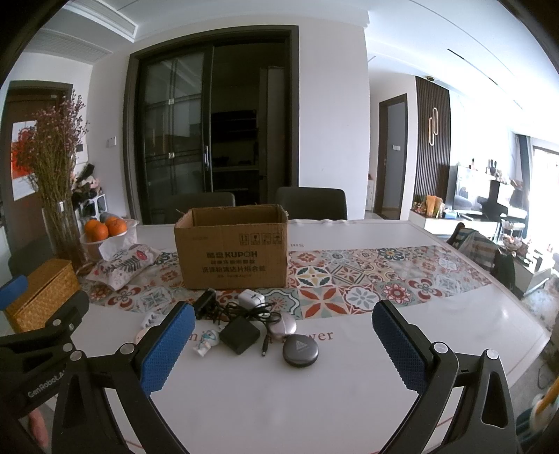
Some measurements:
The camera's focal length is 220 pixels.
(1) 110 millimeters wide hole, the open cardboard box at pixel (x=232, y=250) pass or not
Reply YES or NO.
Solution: NO
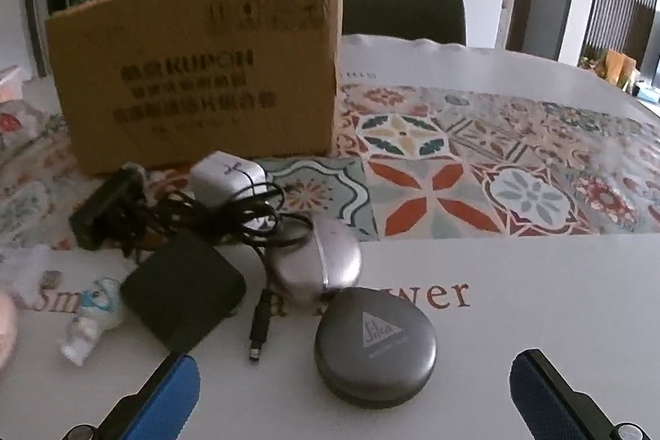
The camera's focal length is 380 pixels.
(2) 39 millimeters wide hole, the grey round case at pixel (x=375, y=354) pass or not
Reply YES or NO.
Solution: NO
